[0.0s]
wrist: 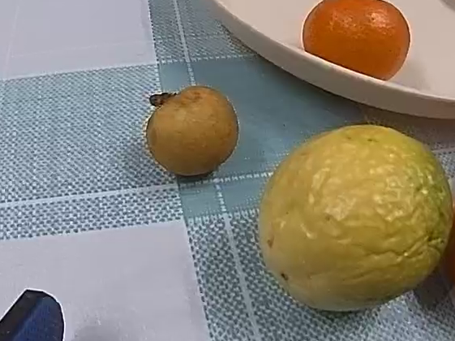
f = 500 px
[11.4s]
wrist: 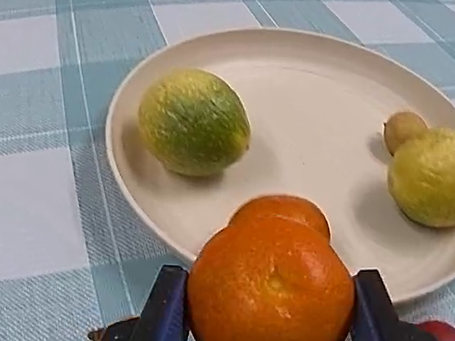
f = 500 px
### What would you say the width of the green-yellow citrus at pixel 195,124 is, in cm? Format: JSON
{"value_cm": 6.5}

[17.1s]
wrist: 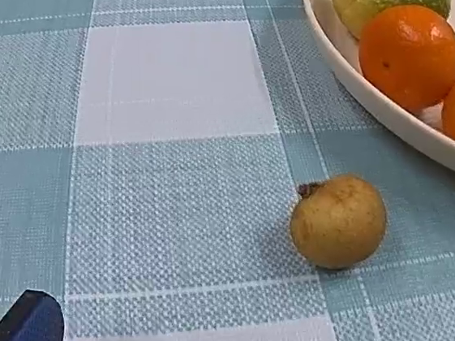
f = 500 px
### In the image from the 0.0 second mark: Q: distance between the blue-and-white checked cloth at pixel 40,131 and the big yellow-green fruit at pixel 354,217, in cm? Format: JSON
{"value_cm": 14.5}

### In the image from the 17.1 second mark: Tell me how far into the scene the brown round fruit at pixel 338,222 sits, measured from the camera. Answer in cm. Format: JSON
{"value_cm": 16.9}

